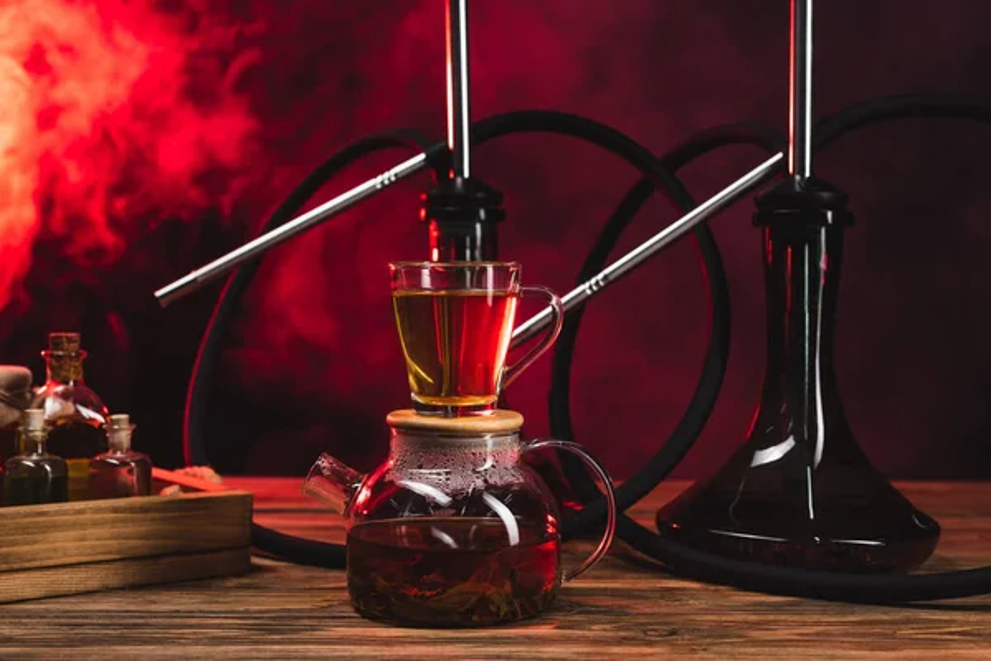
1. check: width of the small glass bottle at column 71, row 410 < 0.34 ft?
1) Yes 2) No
1
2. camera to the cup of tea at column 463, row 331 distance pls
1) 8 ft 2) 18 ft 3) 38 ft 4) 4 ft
4
